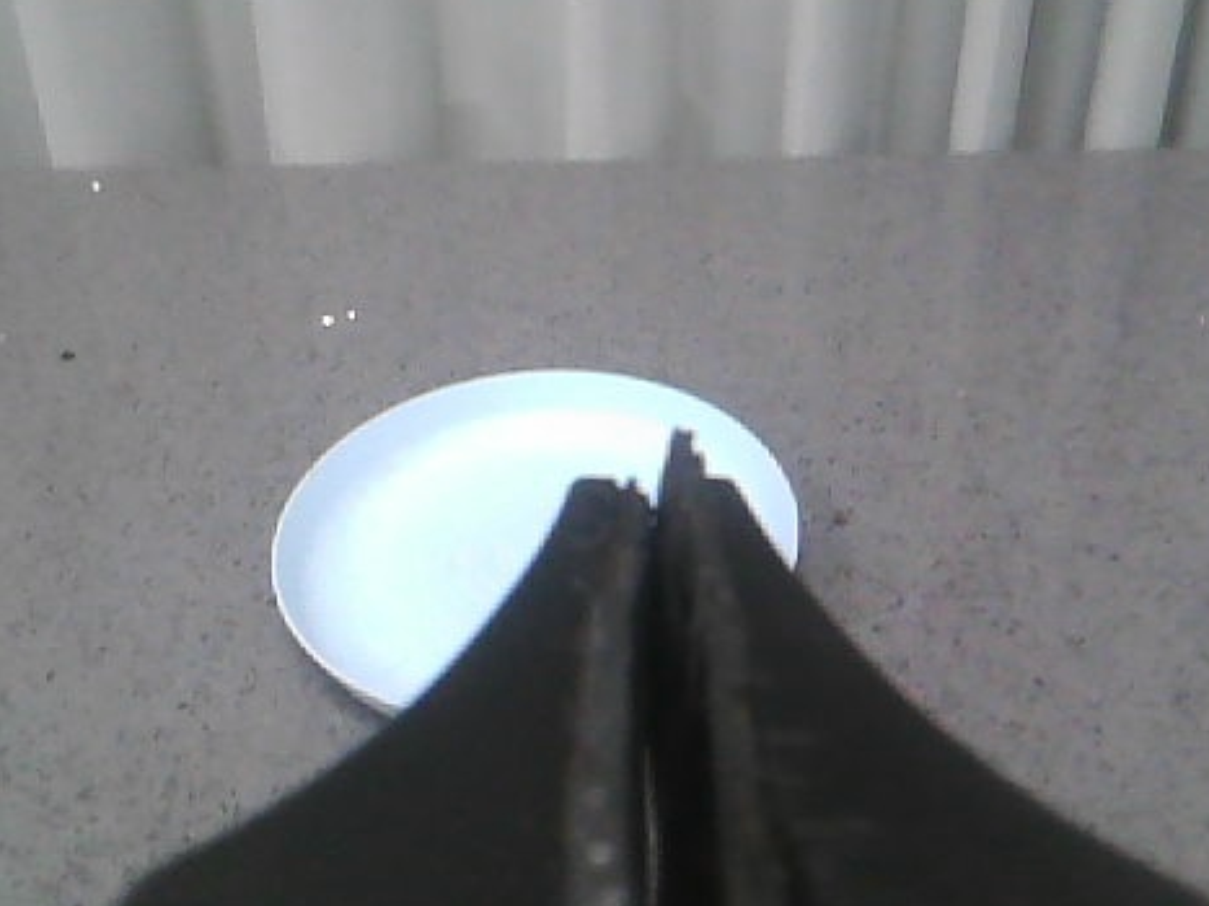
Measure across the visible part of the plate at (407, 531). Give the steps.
True size ~ 18.3 cm
Edge pixels: (279, 600), (748, 427)
Size in pixels = sqrt((748 - 279)**2 + (600 - 427)**2) = 500 px
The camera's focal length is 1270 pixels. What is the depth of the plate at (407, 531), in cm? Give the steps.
Distance from the camera = focal length * true size / size in pixels = 1270 * 18.3 / 500 = 46.5 cm
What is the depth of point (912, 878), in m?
0.061
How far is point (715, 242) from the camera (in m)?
0.676
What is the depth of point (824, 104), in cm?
76.5
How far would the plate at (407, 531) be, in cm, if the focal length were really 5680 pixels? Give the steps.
Distance from the camera = focal length * true size / size in pixels = 5680 * 18.3 / 500 = 207.9 cm
